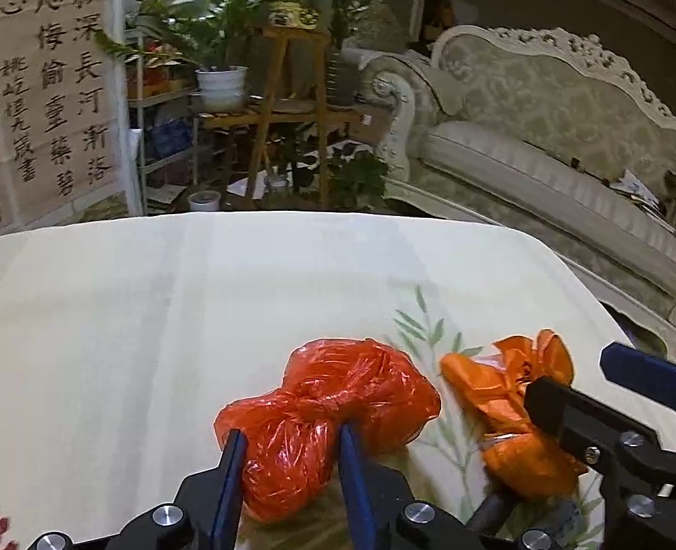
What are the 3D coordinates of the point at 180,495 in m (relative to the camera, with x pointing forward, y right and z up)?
(0.075, -0.036, -0.050)

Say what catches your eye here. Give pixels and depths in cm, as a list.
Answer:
- orange bag (511, 400): 14.5 cm
- tablecloth (95, 329): 17.0 cm

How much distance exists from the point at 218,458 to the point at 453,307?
0.530 ft

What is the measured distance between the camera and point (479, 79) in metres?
1.82

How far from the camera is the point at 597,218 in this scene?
1258 millimetres

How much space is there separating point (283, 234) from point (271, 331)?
3.69 inches

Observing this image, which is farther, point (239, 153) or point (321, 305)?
point (239, 153)

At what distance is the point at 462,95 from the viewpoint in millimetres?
1860

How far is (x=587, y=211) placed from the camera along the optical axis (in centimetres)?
127.2

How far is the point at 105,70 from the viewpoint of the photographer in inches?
29.43

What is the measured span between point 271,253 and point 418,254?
0.340ft

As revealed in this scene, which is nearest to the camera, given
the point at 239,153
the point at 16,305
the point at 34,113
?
the point at 16,305

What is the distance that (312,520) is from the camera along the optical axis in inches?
4.61

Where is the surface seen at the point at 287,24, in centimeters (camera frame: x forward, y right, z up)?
(102.7, -12.5, 78.2)

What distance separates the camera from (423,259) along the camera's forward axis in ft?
0.89

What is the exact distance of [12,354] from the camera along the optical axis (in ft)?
0.48

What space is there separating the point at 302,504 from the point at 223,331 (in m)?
0.10

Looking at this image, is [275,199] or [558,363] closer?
[558,363]
